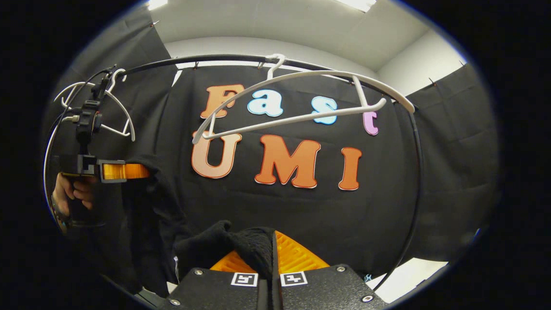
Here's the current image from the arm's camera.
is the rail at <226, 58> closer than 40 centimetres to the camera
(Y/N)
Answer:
Y.
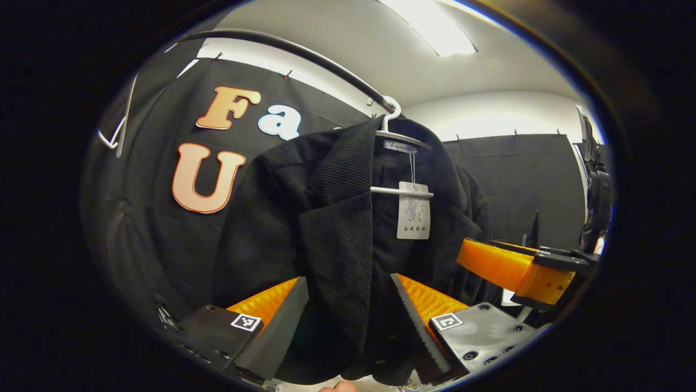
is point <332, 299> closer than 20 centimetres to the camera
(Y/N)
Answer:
Y.
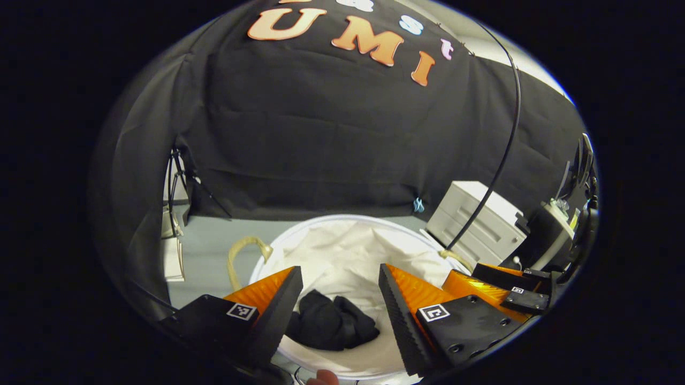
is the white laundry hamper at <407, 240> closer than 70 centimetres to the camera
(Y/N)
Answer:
Y.
